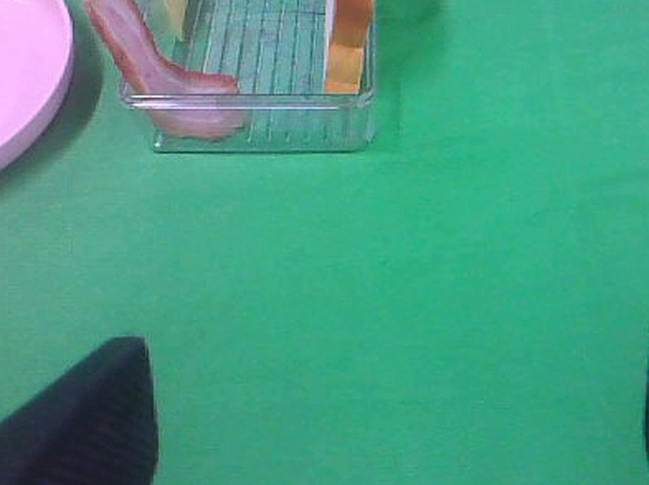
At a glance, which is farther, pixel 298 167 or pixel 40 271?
pixel 298 167

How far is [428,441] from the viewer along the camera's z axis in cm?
36.3

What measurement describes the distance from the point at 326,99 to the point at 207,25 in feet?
0.43

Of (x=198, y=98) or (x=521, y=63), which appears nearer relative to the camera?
(x=198, y=98)

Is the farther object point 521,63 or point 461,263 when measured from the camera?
point 521,63

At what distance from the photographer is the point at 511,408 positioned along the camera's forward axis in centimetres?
36.9

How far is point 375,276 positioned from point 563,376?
0.10 meters

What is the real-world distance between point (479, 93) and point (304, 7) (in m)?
0.13

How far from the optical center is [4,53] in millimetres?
500

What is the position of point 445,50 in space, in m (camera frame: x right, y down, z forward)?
(0.075, -0.119, 0.501)

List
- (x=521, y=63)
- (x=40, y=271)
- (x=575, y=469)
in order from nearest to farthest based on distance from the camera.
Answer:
(x=575, y=469) < (x=40, y=271) < (x=521, y=63)

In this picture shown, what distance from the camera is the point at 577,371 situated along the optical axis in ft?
1.23

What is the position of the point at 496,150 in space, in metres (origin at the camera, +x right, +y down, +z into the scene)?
(0.096, -0.051, 0.453)

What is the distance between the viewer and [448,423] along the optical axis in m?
0.37

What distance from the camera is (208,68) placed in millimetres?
501

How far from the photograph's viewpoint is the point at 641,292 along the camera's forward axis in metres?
0.40

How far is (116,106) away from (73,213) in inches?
3.03

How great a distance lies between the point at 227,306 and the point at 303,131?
0.358 ft

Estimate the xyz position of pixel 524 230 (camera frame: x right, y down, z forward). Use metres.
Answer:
(0.103, -0.006, 0.422)

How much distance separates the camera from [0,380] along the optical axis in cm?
39.2

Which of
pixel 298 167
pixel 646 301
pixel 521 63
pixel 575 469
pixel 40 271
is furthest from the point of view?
pixel 521 63

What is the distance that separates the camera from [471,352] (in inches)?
15.14

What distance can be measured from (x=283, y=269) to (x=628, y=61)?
0.821 feet
